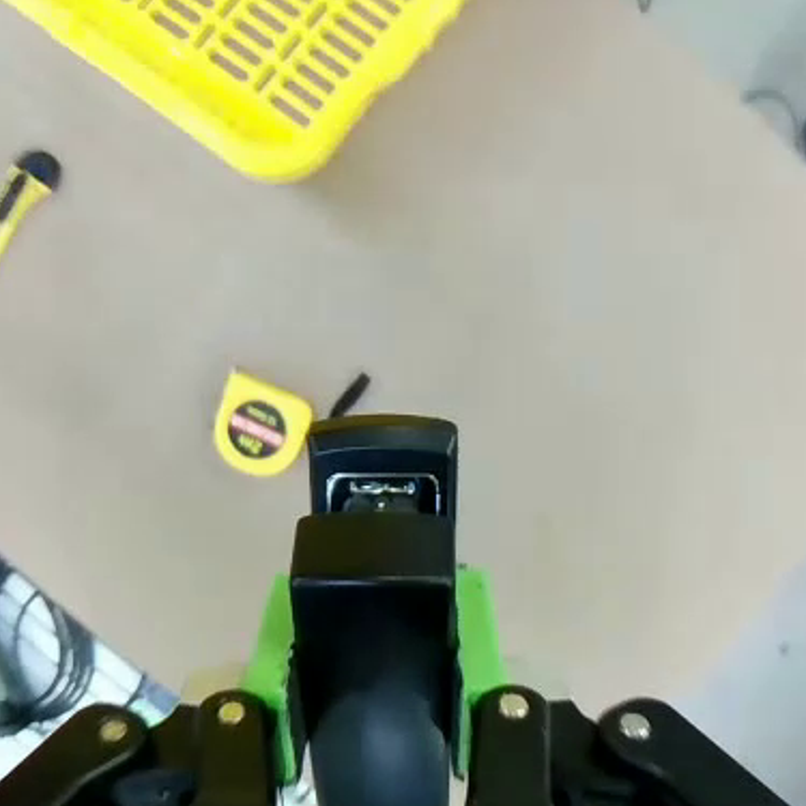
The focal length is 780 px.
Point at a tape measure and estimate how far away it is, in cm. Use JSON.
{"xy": [263, 420], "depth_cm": 49.5}
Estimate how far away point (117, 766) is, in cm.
8.8
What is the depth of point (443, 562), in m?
0.115
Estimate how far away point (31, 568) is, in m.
0.530
